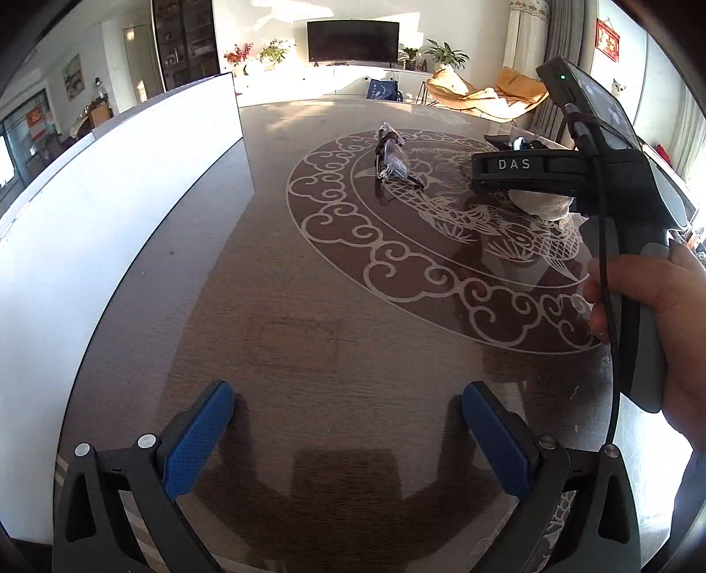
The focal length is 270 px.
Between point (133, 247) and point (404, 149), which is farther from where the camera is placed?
point (404, 149)

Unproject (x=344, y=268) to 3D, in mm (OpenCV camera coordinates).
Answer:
(-1, -22, 161)

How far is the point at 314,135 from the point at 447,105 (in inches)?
67.63

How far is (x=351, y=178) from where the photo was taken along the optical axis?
223 millimetres

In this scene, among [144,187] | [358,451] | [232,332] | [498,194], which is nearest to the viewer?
[358,451]

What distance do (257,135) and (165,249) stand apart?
23.8cm

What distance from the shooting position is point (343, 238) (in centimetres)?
17.6

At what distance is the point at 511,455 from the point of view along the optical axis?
0.206ft

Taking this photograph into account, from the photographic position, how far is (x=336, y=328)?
13.7 centimetres

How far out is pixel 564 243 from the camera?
18.4 centimetres

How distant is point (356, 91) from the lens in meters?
2.06

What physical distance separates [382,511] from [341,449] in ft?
0.11

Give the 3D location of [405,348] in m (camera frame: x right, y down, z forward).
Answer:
(0.029, 0.021, 0.130)

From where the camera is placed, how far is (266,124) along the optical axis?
1.126 feet

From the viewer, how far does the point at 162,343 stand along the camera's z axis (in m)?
0.13

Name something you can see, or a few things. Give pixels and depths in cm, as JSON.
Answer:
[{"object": "dark table", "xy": [308, 318], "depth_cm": 14.1}, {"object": "white panel", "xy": [132, 198], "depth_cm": 15.1}]

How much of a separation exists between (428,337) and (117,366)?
185mm
